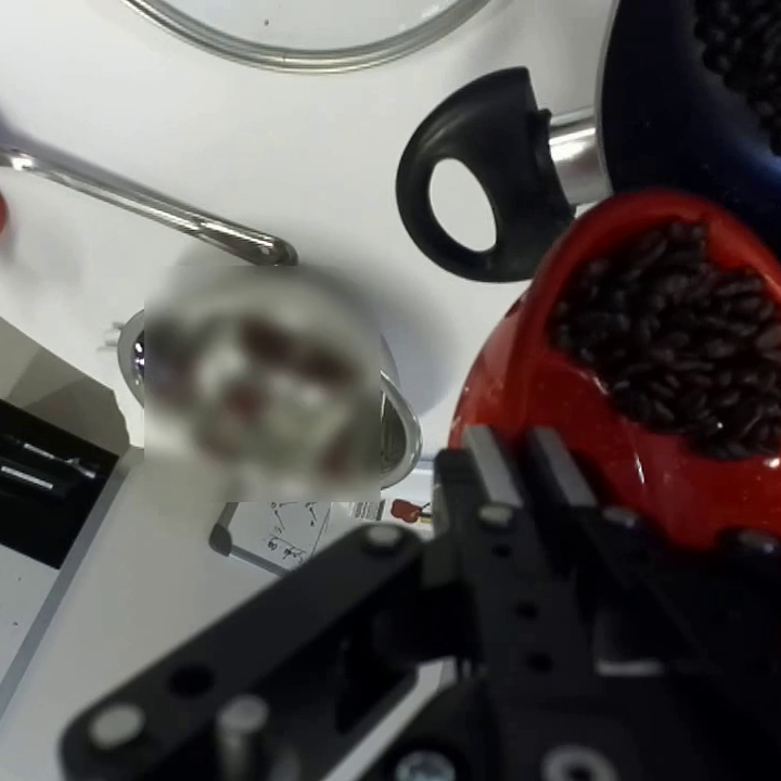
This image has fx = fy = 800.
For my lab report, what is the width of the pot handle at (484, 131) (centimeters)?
5.6 centimeters.

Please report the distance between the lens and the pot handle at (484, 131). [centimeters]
26.3 centimeters.

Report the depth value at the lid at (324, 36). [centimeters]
36.8 centimeters.

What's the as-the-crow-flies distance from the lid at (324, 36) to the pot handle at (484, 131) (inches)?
5.6 inches.

